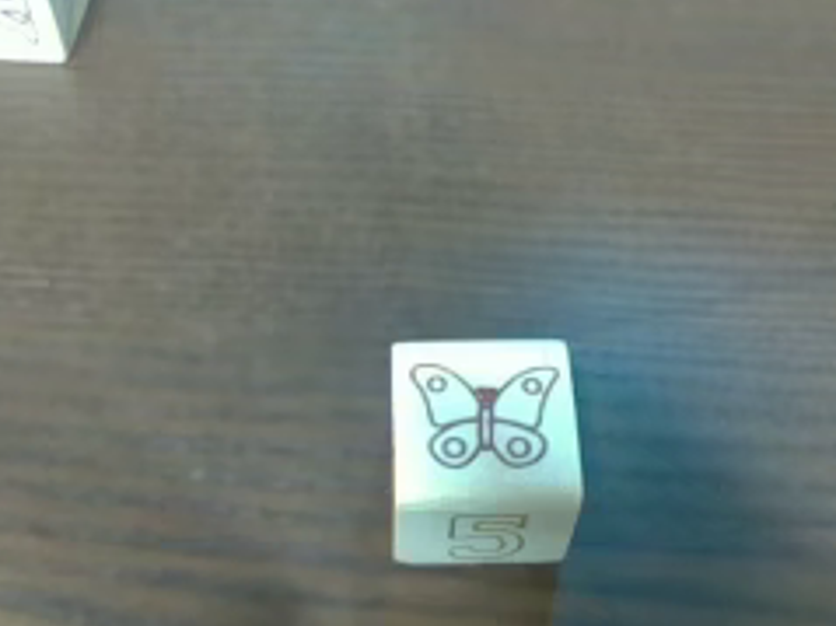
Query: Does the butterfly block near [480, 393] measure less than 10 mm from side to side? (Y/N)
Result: N
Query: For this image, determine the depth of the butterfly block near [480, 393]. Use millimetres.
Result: 186 mm
